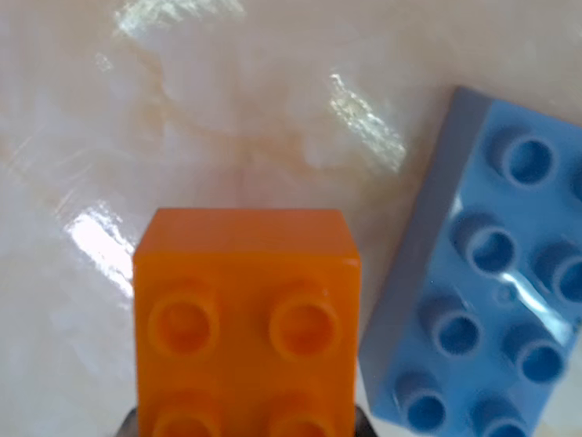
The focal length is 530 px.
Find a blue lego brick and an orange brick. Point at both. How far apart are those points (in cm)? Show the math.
Blue lego brick: pixel (535, 189), depth: about 9.5 cm
Orange brick: pixel (237, 402), depth: about 7.0 cm
Offset in the image plane: about 5.9 cm
Depth offset = 9.5 - 7.0 = 2.5 cm
Straight-line distance = sqrt(offset in the image plane^2 + depth offset^2) = sqrt(5.9^2 + 2.5^2) = 6.4 cm
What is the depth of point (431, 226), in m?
0.105
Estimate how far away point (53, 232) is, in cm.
12.5
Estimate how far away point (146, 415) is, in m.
0.071
